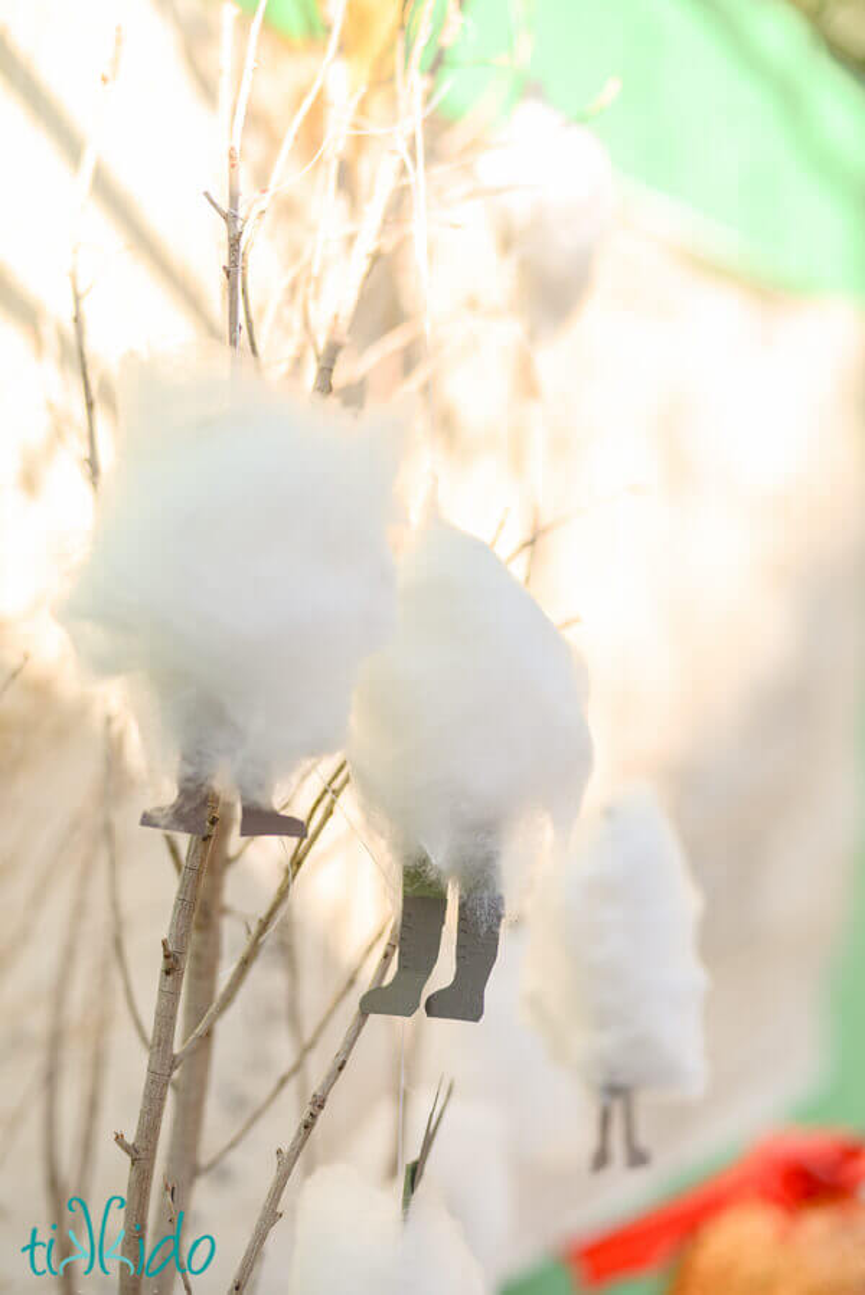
Is the wooden stick seen at (116, 906) nearer to the point the photo was taken from than the white wrapped bundle seen at (240, 566)?
no
Depth of the thin twig seen at (74, 272) from the viewer (centimetres)? Roughly is fine. Leave out the unit.
88
What's the z-distance of the tree branch seen at (258, 929) from the camera (centimetres)? Roughly is fine. Leave out the unit.
86
How distant is the tree branch seen at (258, 929) from point (162, 586) (centimetres)? Roughly is fine. Leave out the unit.
22
Camera distance of the dark gray paper boot seen at (411, 952) (centimetres)? Roughly is fine. Leave out the unit.
83
what is distance of point (440, 542) to the camera
Use centimetres. Roughly is fine. Leave out the unit.
80
What's the range from the camera to the blurred cotton candy puff seen at (462, 749) (centimetres)? Roughly is fine. Leave out the unit.
79
does the camera sit more than 58 centimetres from point (6, 865)
yes
